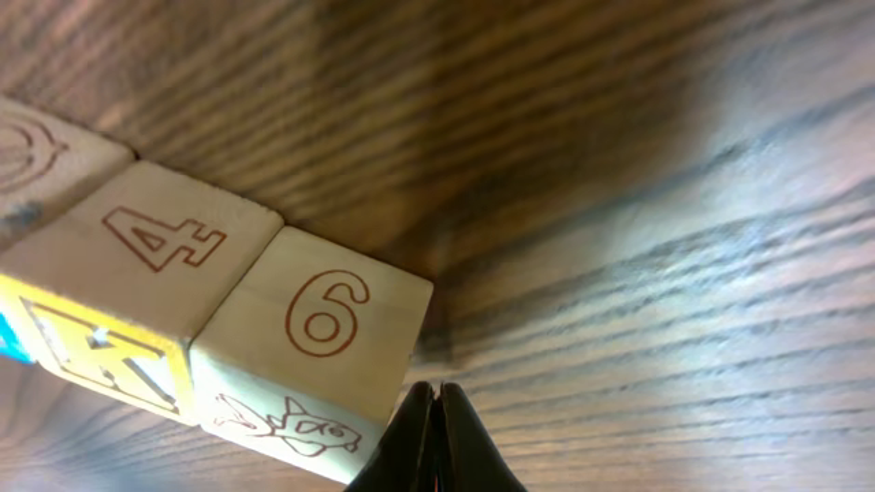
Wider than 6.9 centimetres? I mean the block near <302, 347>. No
